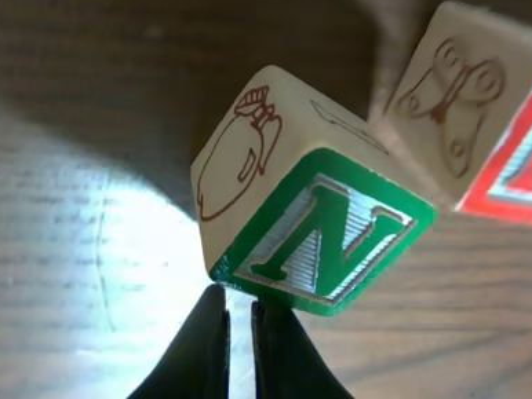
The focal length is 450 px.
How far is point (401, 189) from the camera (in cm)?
7.0
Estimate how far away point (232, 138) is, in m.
0.084
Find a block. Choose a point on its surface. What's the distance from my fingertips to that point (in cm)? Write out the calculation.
Where the fingertips would meet: pixel (233, 310), depth ≈ 9.5 cm
Block: pixel (312, 213), depth ≈ 7.0 cm
Forward = object depth − fingertip depth = 7.0 − 9.5 = -2.5 cm
Right of the fingertips ≈ 1.2 cm
Down from the fingertips ≈ -2.4 cm
Distance = √(forward² + right² + down²) = √((-2.5)² + 1.2² + (-2.4)²) = 3.7 cm
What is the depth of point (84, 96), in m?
0.083
